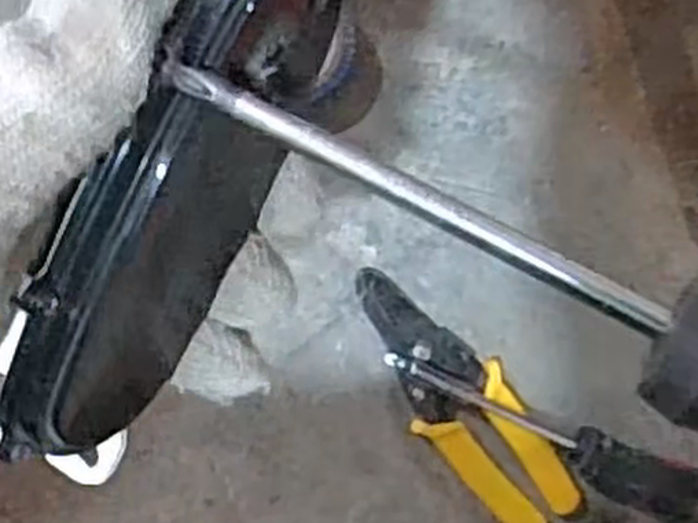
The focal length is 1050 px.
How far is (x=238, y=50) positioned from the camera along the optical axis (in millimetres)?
209

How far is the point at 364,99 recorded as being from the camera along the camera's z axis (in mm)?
531

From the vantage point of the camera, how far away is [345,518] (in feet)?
1.786

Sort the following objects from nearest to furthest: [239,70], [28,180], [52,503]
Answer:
[28,180], [239,70], [52,503]

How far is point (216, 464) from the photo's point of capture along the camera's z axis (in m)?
0.526

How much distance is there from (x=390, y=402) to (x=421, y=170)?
0.394 feet

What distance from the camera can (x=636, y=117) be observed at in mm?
569

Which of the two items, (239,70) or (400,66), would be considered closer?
(239,70)

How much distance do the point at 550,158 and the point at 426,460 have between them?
170mm

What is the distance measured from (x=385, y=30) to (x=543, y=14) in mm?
84

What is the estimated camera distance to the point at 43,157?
0.186 meters

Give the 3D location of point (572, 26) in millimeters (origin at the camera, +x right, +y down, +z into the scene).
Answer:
(116, -123, 554)

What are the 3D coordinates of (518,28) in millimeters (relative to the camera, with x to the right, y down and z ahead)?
(88, -121, 548)

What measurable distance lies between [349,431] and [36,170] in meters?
0.374

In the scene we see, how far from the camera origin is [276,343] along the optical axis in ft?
1.737

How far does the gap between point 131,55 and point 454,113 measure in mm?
367

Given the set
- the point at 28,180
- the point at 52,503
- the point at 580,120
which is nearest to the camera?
the point at 28,180

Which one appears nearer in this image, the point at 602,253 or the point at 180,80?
the point at 180,80

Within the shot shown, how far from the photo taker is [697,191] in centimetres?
57.5

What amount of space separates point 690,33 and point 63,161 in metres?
0.456

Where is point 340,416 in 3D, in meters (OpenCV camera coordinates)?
(-0.005, 0.079, 0.540)

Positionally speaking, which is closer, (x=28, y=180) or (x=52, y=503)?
(x=28, y=180)

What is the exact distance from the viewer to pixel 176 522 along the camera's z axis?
20.54 inches
